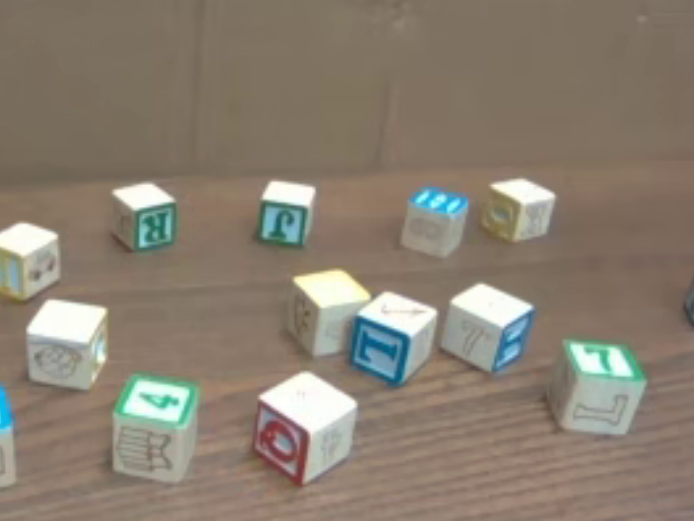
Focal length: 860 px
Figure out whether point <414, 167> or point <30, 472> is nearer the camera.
point <30, 472>
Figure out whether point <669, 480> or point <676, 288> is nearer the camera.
point <669, 480>
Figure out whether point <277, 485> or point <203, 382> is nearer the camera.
point <277, 485>
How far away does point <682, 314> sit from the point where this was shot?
approx. 0.540 meters
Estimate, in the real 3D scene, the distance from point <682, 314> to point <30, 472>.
approx. 0.382 meters
